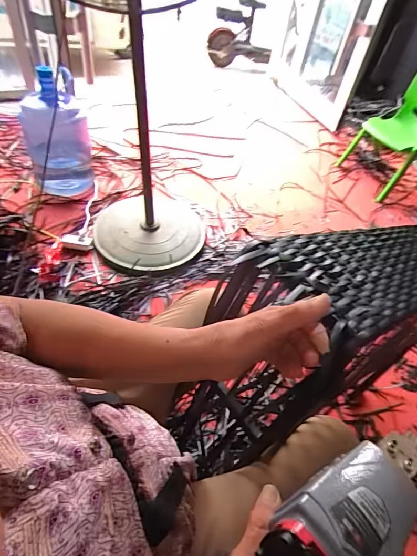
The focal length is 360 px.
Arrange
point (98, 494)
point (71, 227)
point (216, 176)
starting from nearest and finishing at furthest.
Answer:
1. point (98, 494)
2. point (71, 227)
3. point (216, 176)

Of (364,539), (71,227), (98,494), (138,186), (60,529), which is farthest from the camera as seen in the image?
(138,186)

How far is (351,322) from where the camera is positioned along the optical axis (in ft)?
1.295

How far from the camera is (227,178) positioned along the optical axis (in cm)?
185.3

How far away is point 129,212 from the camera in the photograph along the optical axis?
155.2cm

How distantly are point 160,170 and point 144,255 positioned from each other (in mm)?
714

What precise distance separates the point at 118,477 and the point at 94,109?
2.405 meters

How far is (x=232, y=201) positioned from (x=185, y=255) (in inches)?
19.80

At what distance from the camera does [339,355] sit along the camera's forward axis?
0.392 metres

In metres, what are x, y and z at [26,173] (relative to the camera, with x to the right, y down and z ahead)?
(-0.876, -0.504, 1.720)

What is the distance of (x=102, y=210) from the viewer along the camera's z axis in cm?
156.9

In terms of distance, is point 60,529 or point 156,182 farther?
point 156,182

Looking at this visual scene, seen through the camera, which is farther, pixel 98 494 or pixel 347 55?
pixel 347 55

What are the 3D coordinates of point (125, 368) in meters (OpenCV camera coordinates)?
(-0.082, 0.090, 0.355)

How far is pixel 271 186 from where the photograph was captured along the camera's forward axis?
71.91 inches

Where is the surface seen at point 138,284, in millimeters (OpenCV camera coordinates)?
(-255, 24, 1308)

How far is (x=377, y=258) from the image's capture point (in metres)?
0.586

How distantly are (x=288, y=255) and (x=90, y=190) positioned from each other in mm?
1423

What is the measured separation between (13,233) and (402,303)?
1.344 metres

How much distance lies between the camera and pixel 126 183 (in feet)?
5.826

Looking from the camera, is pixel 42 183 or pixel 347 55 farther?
pixel 347 55

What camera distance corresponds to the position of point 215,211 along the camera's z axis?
5.300ft

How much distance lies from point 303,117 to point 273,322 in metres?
2.521
